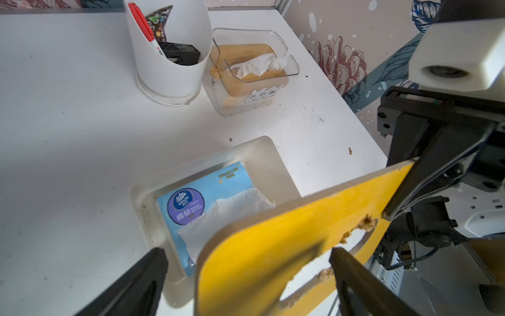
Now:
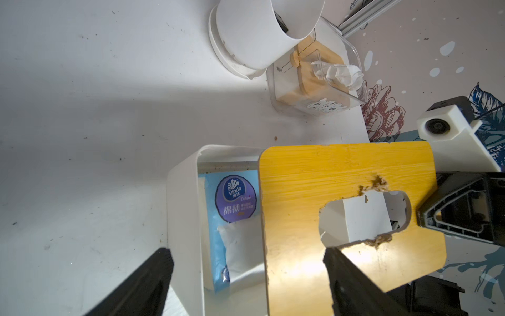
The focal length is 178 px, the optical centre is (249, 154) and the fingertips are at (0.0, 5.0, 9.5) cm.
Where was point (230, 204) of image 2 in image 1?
[181, 211]
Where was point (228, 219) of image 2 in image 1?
[182, 223]
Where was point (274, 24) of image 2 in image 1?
[172, 65]
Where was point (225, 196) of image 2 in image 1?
[176, 207]
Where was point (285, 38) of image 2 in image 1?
[188, 68]
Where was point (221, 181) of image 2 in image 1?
[170, 197]
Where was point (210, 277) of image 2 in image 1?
[180, 268]
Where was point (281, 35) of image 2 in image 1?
[183, 69]
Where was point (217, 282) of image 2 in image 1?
[187, 269]
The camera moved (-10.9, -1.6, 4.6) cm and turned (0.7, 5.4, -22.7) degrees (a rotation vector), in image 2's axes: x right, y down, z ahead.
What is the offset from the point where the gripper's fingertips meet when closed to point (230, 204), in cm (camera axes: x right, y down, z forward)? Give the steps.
Match in image 1: (181, 211)
Lens distortion: small
With the camera's turn undone = (181, 211) rotated by (-0.7, -5.4, 22.7) degrees = (143, 180)
Disparity in x = 143 − 230 = -87 px
Pixels from centre = 143 − 249 = -106 px
Depth = (focal length × move right − pixels from centre × move ahead) ÷ disparity = (178 × (-10.9) − (-106) × 4.6) ÷ (-87) = (-1940.2 − (-487.6)) ÷ (-87) = -1452.6 ÷ (-87) = 16.7 cm
Right of the camera ≈ -1.8 cm
Down from the camera ≈ 4.4 cm
From the fingertips = (right, down, depth) − fingertips = (-1.8, 4.4, 16.7) − (0.0, 5.0, 9.5) = (-1.8, -0.6, 7.2) cm
If I closed now, would that point be between the fingertips? no
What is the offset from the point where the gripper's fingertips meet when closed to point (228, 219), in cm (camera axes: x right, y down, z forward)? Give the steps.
Match in image 1: (182, 223)
Lens distortion: small
With the camera's turn undone = (182, 223) rotated by (-0.7, -5.4, 22.7) degrees = (139, 193)
Disparity in x = 139 − 228 = -89 px
Pixels from centre = 139 − 249 = -110 px
Depth = (focal length × move right − pixels from centre × move ahead) ÷ disparity = (178 × (-10.9) − (-110) × 4.6) ÷ (-89) = (-1940.2 − (-506)) ÷ (-89) = -1434.2 ÷ (-89) = 16.1 cm
Right of the camera ≈ -1.9 cm
Down from the camera ≈ 5.5 cm
From the fingertips = (right, down, depth) − fingertips = (-1.9, 5.5, 16.1) − (0.0, 5.0, 9.5) = (-1.9, 0.5, 6.6) cm
If I closed now, would that point be between the fingertips? no
